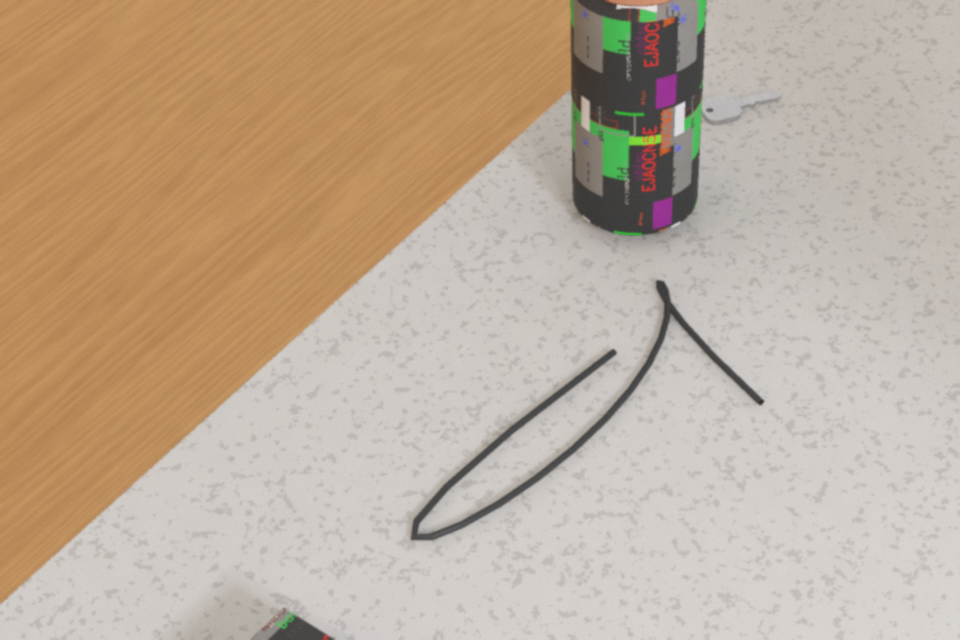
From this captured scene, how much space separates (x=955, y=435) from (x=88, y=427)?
139.5 cm

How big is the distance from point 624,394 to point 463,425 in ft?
0.24

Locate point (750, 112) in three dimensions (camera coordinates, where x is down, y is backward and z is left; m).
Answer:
(-0.109, -1.007, -0.142)

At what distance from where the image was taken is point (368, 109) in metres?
2.47

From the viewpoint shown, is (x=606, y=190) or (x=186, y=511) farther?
(x=606, y=190)

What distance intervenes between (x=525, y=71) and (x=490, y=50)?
6.8 cm

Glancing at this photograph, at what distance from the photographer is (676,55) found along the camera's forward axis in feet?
2.83

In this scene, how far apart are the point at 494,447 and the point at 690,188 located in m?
0.18

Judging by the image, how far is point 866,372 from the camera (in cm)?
86.4

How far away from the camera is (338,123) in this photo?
2.45m

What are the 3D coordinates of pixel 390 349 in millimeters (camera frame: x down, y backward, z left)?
(14, -888, 41)

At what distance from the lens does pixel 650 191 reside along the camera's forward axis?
912 mm

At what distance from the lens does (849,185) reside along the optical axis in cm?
96.0

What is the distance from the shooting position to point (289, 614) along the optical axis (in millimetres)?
742

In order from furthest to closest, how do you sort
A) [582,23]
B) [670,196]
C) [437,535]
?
[670,196], [582,23], [437,535]

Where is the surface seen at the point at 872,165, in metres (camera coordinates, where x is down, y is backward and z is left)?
(-0.078, -0.971, -0.199)

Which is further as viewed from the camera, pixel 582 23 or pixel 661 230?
pixel 661 230

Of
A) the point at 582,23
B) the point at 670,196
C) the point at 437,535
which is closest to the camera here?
the point at 437,535

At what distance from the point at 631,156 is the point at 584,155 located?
27 millimetres

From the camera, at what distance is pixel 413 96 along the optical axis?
2.49 meters

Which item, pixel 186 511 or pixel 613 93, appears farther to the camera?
pixel 613 93

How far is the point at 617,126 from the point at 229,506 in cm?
24.9

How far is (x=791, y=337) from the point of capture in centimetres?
88.2
